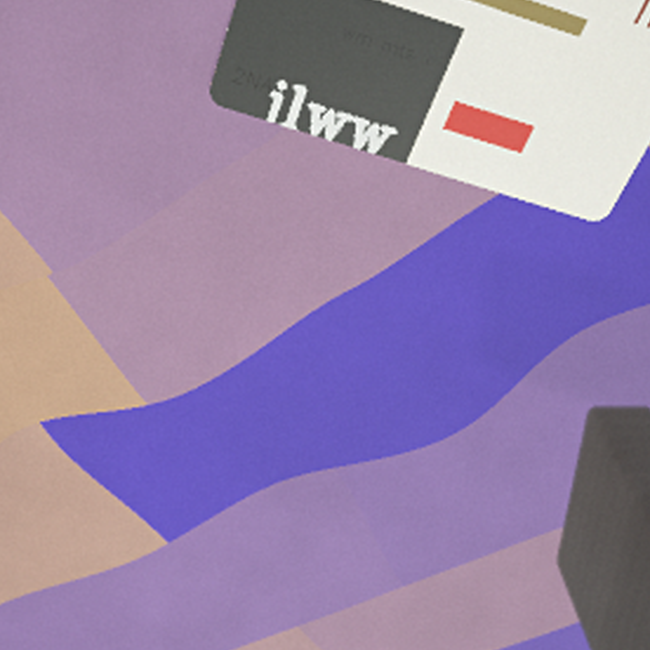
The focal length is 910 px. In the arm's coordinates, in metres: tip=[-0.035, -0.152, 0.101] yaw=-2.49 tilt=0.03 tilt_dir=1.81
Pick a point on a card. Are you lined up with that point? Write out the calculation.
Card: at (465, 22)
Spot straight below the gripper: (264, 142)
Gap right in the image: about 0.037 m
Gap up in the image: about 0.024 m
Image right, in the arm's axes = (cos(yaw), sin(yaw)) = (cos(-2.49), sin(-2.49)) = (-0.795, -0.606)
Image up, in the arm's axes = (-sin(yaw), cos(yaw)) = (0.606, -0.795)
Move = gap right * image right + gap up * image up = 0.037 * (-0.795, -0.606) + 0.024 * (0.606, -0.795) = (-0.015, -0.042) m
Goal = tip + move = (-0.035, -0.152) + (-0.015, -0.042) = (-0.050, -0.194) m
Length of the move = sqrt((-0.015)^2 + (-0.042)^2) = 0.045 m
Lined up (within 0.02 m)? 0.045 >= 0.02, so no
